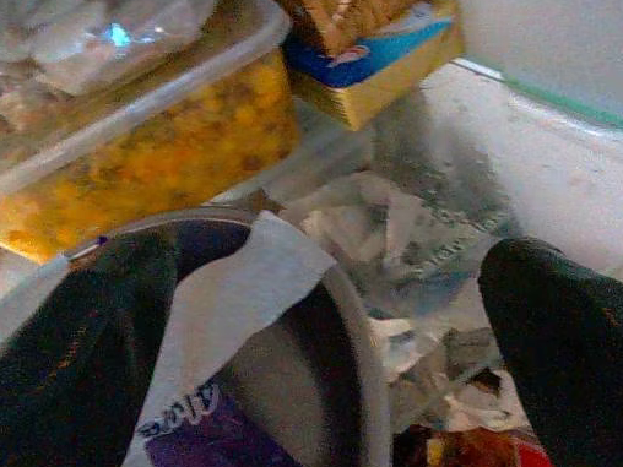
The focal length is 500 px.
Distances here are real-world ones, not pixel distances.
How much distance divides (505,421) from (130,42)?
23.0 centimetres

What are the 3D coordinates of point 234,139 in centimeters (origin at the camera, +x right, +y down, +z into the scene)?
(-3.3, -4.0, 21.0)

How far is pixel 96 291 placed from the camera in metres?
0.068

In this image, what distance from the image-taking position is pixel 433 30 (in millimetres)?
210

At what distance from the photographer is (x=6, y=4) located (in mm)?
197

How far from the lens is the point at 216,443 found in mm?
119

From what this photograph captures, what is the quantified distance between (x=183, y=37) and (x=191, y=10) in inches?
0.40

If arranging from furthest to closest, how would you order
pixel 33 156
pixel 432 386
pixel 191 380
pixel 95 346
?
pixel 432 386
pixel 33 156
pixel 191 380
pixel 95 346

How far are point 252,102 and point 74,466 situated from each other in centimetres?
16.3

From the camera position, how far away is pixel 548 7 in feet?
0.570

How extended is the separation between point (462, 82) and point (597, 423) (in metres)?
0.193

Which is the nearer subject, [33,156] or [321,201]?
[33,156]

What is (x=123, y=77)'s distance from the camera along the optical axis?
181 millimetres

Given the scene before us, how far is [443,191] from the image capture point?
284 millimetres

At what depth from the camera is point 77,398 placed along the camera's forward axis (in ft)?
0.197

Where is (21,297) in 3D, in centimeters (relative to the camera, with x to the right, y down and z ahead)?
(-10.3, 2.3, 17.2)

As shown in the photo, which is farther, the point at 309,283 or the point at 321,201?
the point at 321,201

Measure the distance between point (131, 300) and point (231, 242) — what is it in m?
0.091

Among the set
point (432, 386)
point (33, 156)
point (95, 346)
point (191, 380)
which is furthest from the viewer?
point (432, 386)

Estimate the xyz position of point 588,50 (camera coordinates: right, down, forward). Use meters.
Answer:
(0.094, -0.062, 0.171)

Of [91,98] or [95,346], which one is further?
[91,98]

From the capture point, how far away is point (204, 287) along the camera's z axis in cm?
14.9
